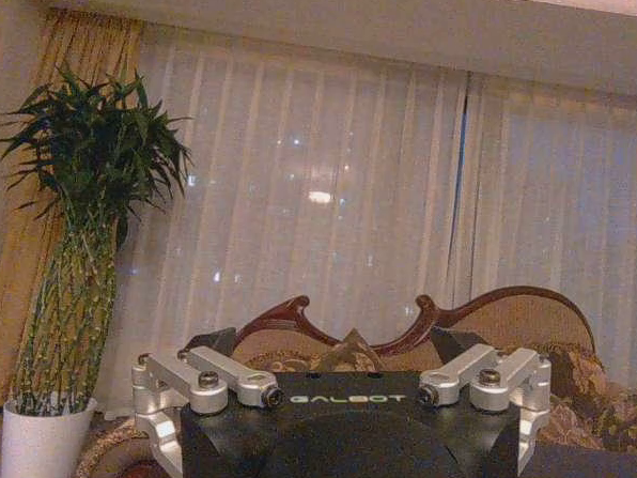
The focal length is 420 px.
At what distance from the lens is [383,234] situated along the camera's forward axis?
2.599 meters

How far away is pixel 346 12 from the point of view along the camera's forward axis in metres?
2.066

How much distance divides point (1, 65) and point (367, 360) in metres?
2.412

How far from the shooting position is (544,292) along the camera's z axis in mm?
1971

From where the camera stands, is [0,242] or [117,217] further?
[0,242]

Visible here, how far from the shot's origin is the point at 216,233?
2.558 meters

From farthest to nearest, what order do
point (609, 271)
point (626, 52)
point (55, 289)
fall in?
point (609, 271) > point (626, 52) > point (55, 289)

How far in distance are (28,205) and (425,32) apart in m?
2.353

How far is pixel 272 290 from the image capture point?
8.371ft

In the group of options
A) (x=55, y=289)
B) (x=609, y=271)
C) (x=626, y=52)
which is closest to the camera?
(x=55, y=289)

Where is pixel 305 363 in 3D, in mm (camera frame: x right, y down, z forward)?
(-53, 483, 1640)

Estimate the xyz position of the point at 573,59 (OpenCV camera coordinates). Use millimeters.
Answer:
(1336, -942, 2210)

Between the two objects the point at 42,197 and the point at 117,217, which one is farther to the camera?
the point at 42,197

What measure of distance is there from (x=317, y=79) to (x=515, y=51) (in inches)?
44.52

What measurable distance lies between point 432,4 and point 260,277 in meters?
1.689

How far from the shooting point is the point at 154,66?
2617 mm

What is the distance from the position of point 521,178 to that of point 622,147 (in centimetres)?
72.0

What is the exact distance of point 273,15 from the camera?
2.181 m

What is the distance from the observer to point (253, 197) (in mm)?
2583

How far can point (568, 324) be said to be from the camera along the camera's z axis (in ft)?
6.351

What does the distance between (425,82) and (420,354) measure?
67.70 inches

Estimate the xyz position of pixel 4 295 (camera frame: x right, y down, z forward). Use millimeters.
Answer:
(-1743, 315, 2295)

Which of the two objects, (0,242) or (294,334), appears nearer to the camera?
(294,334)
